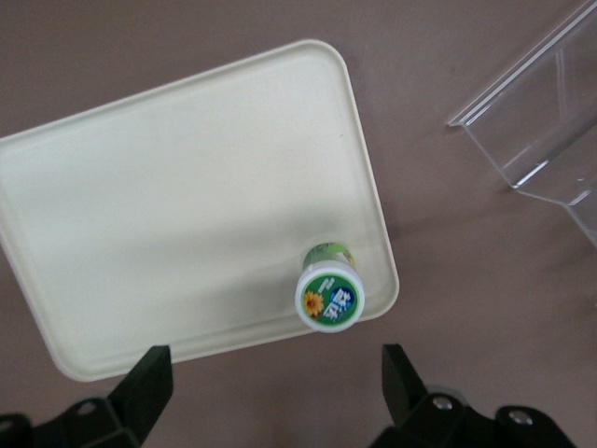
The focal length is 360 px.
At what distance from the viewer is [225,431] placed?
0.411m

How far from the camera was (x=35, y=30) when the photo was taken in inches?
13.22

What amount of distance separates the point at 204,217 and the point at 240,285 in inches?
3.06

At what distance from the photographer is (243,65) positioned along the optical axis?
329 mm

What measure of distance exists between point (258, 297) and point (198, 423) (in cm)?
17.5

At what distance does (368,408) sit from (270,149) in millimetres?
296

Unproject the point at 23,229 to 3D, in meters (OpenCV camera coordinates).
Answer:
(-0.294, 0.005, 0.375)

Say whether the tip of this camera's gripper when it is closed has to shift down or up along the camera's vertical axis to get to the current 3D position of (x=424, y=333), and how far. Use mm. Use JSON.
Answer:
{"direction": "down", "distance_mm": 60}

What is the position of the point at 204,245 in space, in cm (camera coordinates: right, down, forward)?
(-10.0, 2.2, 36.6)

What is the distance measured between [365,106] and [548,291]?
25.7 centimetres

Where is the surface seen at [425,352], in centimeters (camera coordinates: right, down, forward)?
(12.9, 13.4, 37.5)

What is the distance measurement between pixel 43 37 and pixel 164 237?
0.717 ft

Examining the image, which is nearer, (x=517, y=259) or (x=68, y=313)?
(x=517, y=259)

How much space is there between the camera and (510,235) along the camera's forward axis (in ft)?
1.132

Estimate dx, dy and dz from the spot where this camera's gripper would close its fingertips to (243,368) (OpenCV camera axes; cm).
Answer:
(-5.5, 10.5, 23.9)

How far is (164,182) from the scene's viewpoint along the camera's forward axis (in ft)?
1.166

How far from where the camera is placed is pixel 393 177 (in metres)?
0.342

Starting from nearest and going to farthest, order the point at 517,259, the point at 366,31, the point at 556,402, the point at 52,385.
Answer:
the point at 366,31 < the point at 517,259 < the point at 556,402 < the point at 52,385

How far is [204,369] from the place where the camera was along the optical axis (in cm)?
39.7

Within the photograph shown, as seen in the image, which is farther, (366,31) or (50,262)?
(50,262)

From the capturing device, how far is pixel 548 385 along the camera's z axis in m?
0.372

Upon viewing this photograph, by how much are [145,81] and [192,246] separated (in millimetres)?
165

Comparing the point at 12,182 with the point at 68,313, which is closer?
the point at 12,182

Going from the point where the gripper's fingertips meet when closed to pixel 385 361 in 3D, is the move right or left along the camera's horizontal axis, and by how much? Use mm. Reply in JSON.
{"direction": "right", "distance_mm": 40}

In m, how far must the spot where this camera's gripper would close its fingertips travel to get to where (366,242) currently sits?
0.215

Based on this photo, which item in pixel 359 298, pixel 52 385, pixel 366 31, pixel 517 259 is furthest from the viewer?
pixel 52 385

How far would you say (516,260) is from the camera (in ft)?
1.146
